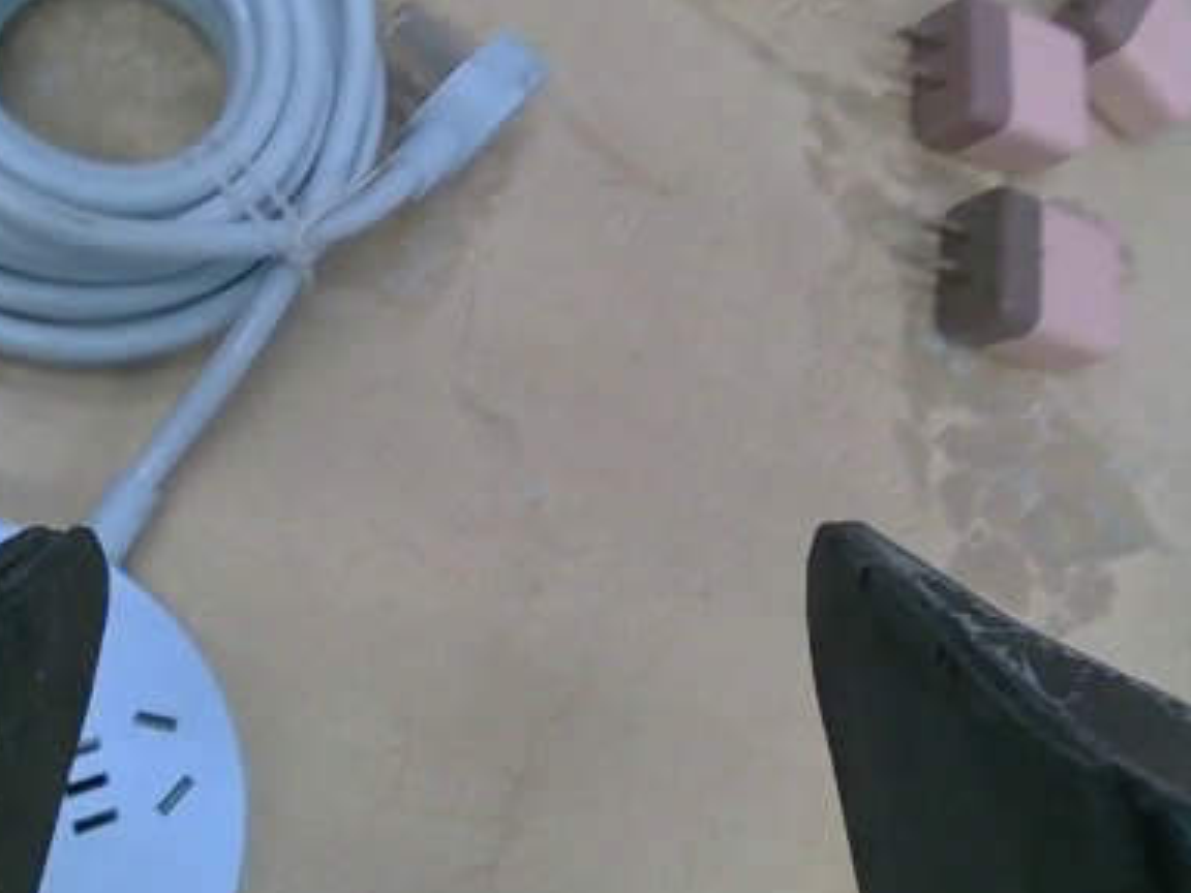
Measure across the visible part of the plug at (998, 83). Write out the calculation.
True span: about 5.0 cm
Edge pixels: (914, 90), (1084, 77)
Span in the image = sqrt((1084 - 914)^2 + (90 - 77)^2) = 170 px
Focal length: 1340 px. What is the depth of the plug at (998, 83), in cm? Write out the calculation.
Distance = focal length * true span / span in the image = 1340 * 5.0 / 170 = 39.4 cm
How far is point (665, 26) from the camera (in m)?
0.364
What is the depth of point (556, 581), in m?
0.311
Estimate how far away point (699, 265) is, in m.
0.349
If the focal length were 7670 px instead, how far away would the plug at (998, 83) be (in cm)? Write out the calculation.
Distance = focal length * true span / span in the image = 7670 * 5.0 / 170 = 225.6 cm
